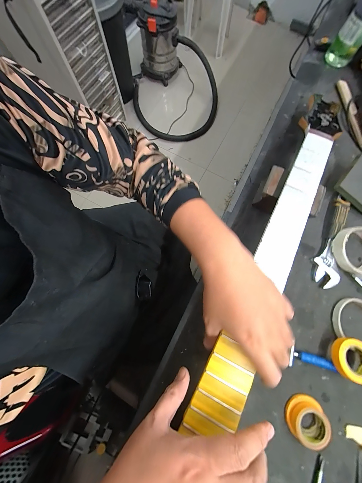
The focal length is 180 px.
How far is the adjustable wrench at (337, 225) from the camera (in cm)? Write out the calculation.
Edge pixels: (337, 196), (324, 289)
True size across the view ≈ 18.6 cm
Size in pixels = √((337 - 324)² + (289 - 196)²) = 94 px
Depth = focal length × true size / size in pixels = 180 × 18.6 / 94 = 35.6 cm
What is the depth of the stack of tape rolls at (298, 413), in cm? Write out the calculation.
Edge pixels: (292, 395), (322, 449)
True size across the view ≈ 9.6 cm
Size in pixels = √((322 - 292)² + (449 - 395)²) = 62 px
Depth = focal length × true size / size in pixels = 180 × 9.6 / 62 = 27.9 cm
